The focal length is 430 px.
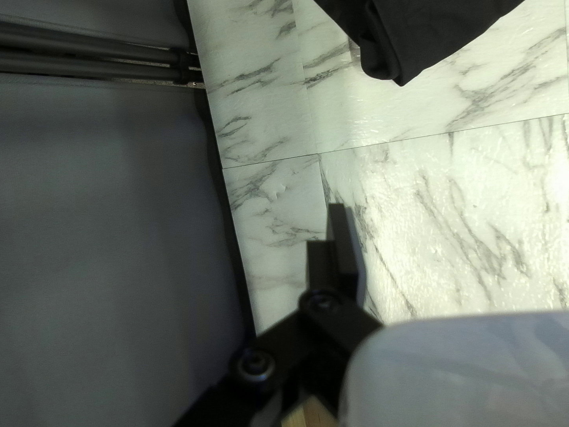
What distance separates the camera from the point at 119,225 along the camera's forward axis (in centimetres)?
50.1

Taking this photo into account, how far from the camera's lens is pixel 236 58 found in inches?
24.24

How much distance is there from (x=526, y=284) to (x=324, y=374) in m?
0.54

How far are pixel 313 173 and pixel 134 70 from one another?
271 mm

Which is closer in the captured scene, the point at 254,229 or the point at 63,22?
the point at 63,22

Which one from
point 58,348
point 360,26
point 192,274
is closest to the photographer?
point 58,348

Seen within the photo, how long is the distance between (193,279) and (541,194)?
1.535 feet

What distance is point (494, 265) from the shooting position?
0.55 m

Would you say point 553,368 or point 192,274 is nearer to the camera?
point 553,368

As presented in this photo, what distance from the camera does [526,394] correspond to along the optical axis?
6.2 cm

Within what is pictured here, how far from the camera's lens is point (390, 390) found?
0.07 m

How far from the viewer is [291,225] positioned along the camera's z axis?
0.65 meters

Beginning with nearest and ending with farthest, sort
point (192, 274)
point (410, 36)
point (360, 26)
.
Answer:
point (410, 36) < point (360, 26) < point (192, 274)

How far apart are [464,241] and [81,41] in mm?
517

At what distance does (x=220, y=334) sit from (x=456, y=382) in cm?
62.2

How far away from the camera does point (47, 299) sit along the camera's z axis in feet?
1.35

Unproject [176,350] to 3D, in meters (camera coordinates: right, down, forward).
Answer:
(-0.143, 0.181, 0.564)

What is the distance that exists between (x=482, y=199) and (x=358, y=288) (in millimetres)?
492

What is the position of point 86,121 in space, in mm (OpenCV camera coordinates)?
(-218, -101, 477)

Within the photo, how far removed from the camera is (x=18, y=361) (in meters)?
0.38

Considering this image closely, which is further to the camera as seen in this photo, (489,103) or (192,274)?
(192,274)

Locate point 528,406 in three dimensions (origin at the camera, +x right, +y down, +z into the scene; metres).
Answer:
(0.035, 0.028, 0.060)

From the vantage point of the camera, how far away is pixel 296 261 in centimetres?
65.6
